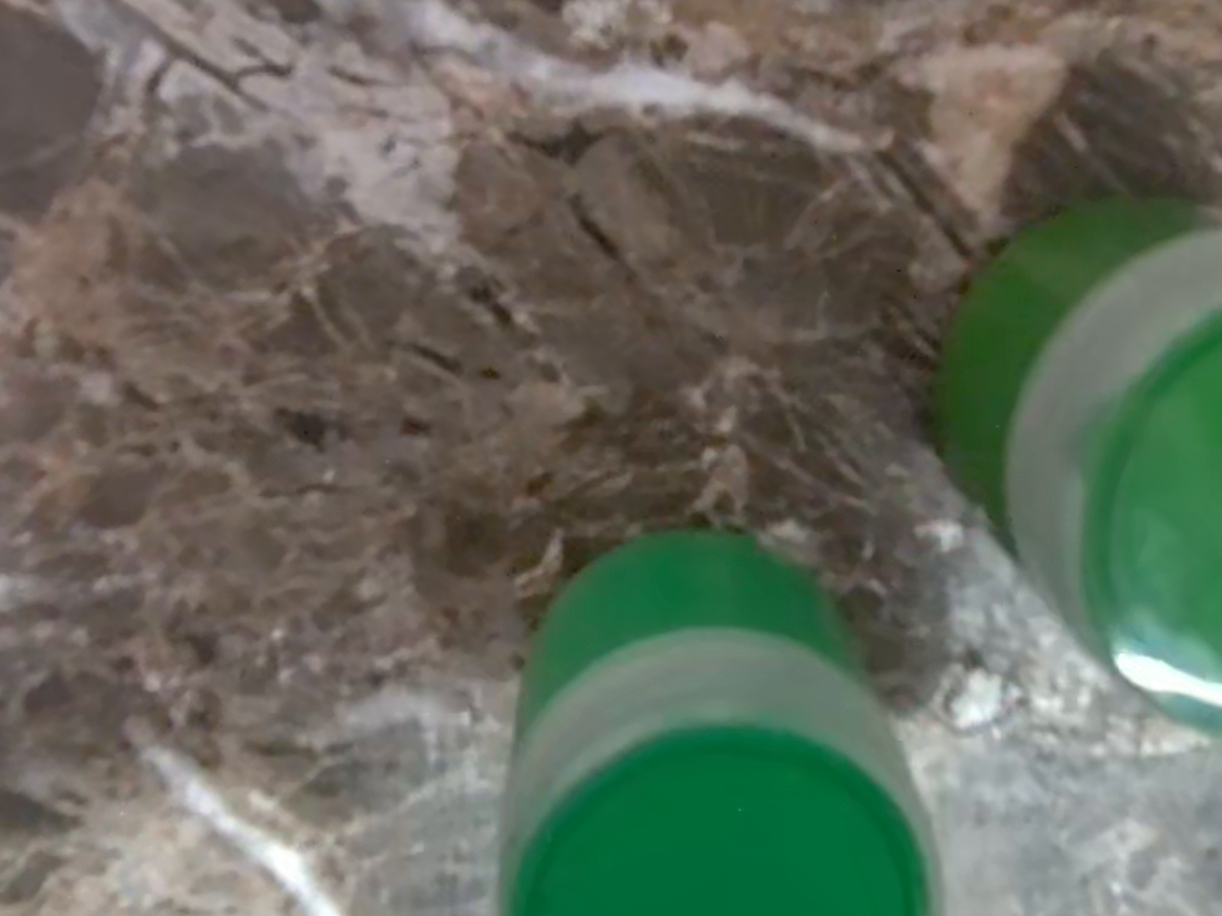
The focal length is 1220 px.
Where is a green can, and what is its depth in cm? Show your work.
Location: (721, 835)
Edges: (505, 821), (926, 821)
Span in pixels = 926 − 505 = 421 px
True span ≈ 2.9 cm
Distance = focal length × true span / span in pixels = 1220 × 2.9 / 421 = 8.4 cm
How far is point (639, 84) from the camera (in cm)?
10.6
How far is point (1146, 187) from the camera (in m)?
0.111
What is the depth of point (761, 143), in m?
0.108
